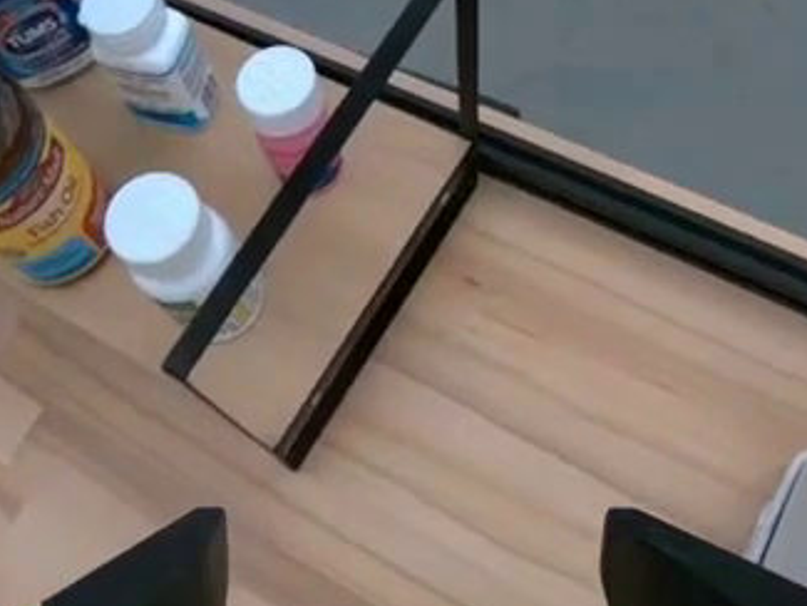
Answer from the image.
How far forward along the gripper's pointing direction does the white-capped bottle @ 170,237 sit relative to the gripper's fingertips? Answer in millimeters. About 251 millimeters
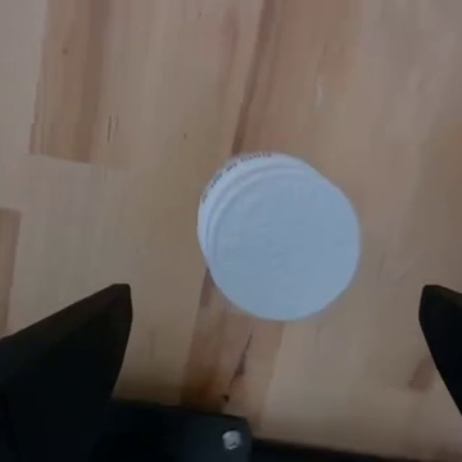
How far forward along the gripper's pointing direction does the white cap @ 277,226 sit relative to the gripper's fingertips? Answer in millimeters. About 10 millimeters
